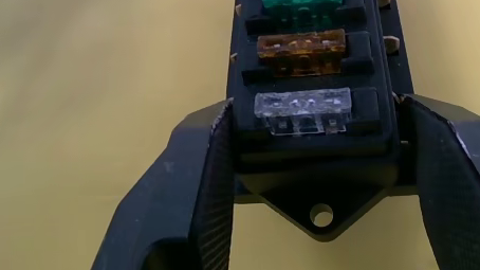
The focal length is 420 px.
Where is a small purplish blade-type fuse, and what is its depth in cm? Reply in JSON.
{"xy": [310, 111], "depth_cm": 8.8}
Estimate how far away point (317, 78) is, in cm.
9.9
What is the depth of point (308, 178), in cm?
9.3
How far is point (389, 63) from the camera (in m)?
0.114
